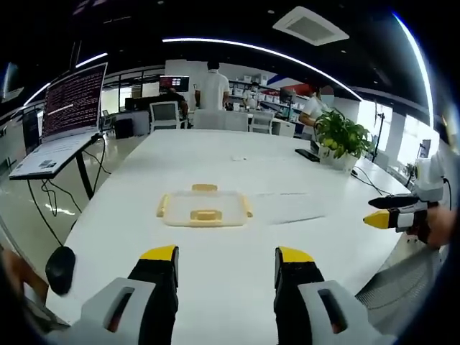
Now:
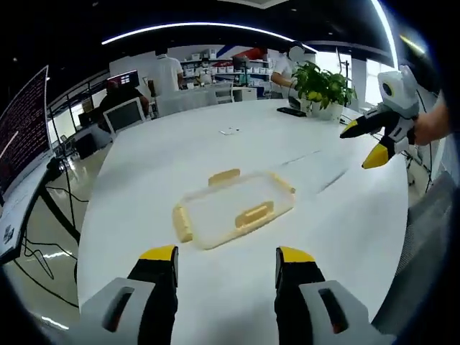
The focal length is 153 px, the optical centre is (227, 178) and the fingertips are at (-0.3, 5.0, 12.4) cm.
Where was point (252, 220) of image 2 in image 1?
[202, 219]
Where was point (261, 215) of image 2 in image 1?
[210, 218]
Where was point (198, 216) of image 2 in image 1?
[174, 205]
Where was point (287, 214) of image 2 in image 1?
[234, 228]
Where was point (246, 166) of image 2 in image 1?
[231, 187]
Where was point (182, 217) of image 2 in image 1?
[164, 201]
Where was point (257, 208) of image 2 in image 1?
[207, 211]
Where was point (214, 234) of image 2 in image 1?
[176, 219]
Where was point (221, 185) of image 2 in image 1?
[201, 193]
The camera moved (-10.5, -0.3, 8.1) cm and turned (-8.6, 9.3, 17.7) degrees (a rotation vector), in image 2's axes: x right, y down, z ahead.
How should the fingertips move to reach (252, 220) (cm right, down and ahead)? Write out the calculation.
In image 1: (202, 219)
Lens distortion: small
Corrected for the turn = (202, 219) rotated by (8.6, -9.3, -17.7) degrees = (188, 206)
Disparity in x = 188 - 252 = -64 px
Pixels from centre = 188 - 227 = -39 px
Depth = (focal length * move right - pixels from centre * move ahead) / disparity = (153 * (-10.5) - (-39) * 8.1) / (-64) = (-1606.5 - (-315.9)) / (-64) = -1290.6 / (-64) = 20.2 cm
Right of the camera ~ 3.5 cm
Down from the camera ~ 5.8 cm
Offset = (right, down, depth) - fingertips = (3.5, 5.8, 20.2) - (-0.3, 5.0, 12.4) = (3.8, 0.8, 7.8) cm
Between the fingers? no
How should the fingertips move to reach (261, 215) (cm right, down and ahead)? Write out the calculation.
In image 1: (210, 218)
Lens distortion: small
Corrected for the turn = (210, 218) rotated by (8.6, -9.3, -17.7) degrees = (195, 202)
Disparity in x = 195 - 261 = -66 px
Pixels from centre = 195 - 227 = -32 px
Depth = (focal length * move right - pixels from centre * move ahead) / disparity = (153 * (-10.5) - (-32) * 8.1) / (-66) = (-1606.5 - (-259.2)) / (-66) = -1347.3 / (-66) = 20.4 cm
Right of the camera ~ 4.7 cm
Down from the camera ~ 5.2 cm
Offset = (right, down, depth) - fingertips = (4.7, 5.2, 20.4) - (-0.3, 5.0, 12.4) = (5.0, 0.2, 8.0) cm
Between the fingers? no
